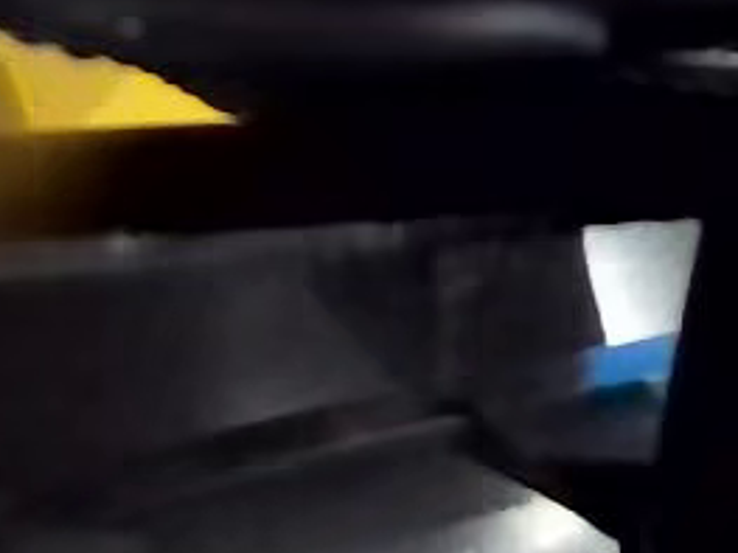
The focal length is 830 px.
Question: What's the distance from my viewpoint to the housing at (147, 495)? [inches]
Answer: About 3.3 in.

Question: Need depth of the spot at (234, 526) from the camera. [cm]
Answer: About 8.8 cm.

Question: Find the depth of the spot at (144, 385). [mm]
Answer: About 78 mm.

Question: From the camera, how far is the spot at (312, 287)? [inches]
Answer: About 2.9 in.

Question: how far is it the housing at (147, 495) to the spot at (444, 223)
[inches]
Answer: About 1.5 in.

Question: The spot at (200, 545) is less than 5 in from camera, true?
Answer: Yes.

